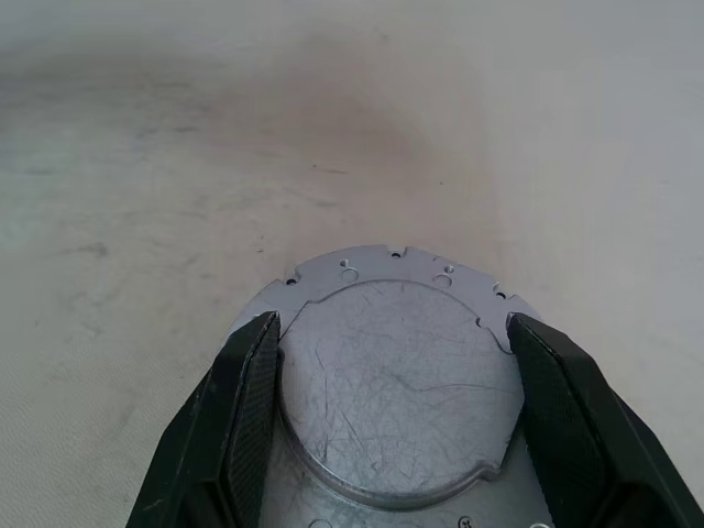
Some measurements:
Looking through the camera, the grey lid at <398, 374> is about 10 cm away.
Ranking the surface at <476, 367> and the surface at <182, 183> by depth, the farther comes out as the surface at <182, 183>.
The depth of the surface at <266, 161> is 18 cm.
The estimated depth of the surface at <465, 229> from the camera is 16 cm.
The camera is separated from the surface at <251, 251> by 15 cm.
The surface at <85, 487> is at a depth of 10 cm.
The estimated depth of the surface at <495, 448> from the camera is 9 cm.
